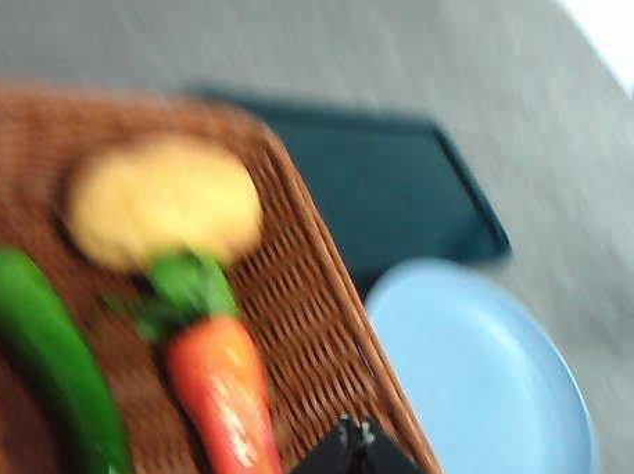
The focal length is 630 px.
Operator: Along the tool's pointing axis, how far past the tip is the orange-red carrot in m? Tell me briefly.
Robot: 0.130 m in the pointing direction.
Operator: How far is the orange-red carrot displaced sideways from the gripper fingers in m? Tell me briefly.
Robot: Looks like 0.057 m to the left.
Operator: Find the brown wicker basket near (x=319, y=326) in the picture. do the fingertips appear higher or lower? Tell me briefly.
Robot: The fingertips are lower in the picture.
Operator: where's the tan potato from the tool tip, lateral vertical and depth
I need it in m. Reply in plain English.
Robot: Looks like 0.087 m to the left, 0.019 m up and 0.174 m forward.
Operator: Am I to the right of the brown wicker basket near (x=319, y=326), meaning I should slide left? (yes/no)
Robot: Yes.
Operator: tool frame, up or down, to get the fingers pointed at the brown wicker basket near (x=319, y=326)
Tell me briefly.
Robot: Move the gripper down.
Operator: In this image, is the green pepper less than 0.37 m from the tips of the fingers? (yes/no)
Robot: Yes.
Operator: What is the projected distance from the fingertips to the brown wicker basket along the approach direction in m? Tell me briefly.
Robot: About 0.192 m, forward only.
